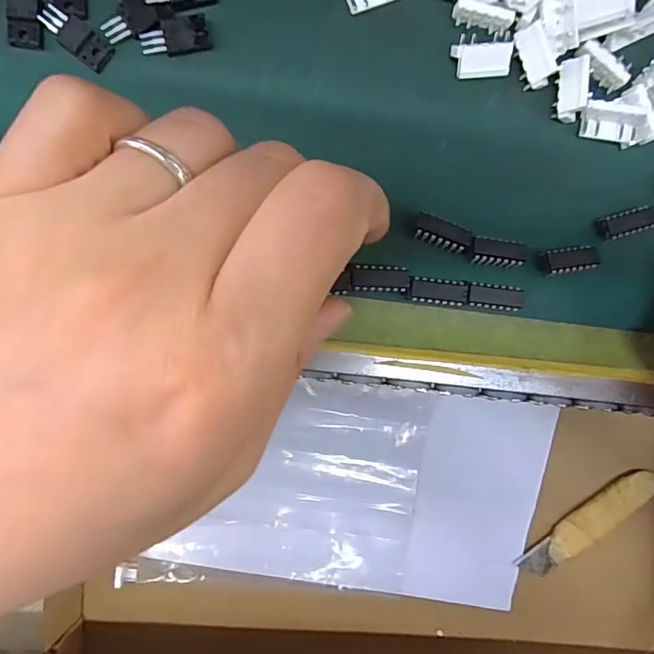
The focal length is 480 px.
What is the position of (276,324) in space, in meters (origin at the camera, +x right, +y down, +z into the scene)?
(-0.009, 0.000, 0.086)

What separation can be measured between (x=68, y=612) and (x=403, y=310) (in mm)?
253

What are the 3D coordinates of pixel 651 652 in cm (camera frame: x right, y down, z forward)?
(20.2, 20.3, 30.1)

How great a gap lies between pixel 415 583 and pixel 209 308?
26.2 centimetres

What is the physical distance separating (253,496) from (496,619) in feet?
0.546

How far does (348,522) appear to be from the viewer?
29.0 cm

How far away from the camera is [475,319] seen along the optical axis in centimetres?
16.5

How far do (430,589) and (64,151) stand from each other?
29.3 centimetres

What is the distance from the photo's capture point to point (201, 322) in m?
0.082

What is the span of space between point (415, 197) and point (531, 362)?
0.228 feet

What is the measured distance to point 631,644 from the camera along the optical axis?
0.999 feet

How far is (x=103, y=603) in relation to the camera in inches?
10.71

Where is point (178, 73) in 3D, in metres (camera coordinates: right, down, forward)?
(-0.049, -0.083, 0.158)

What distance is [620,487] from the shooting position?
0.293 metres

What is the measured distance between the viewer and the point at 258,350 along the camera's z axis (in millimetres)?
85

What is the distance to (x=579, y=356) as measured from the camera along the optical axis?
0.545 ft

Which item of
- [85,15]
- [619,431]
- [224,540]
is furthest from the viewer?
[619,431]

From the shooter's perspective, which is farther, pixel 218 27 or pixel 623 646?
pixel 623 646

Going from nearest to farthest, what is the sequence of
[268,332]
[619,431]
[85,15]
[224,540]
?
[268,332] → [85,15] → [224,540] → [619,431]

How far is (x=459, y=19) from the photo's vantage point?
0.164 m

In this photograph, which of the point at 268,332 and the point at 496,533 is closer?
the point at 268,332

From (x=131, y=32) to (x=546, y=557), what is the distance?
1.093 ft

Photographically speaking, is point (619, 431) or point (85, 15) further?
point (619, 431)
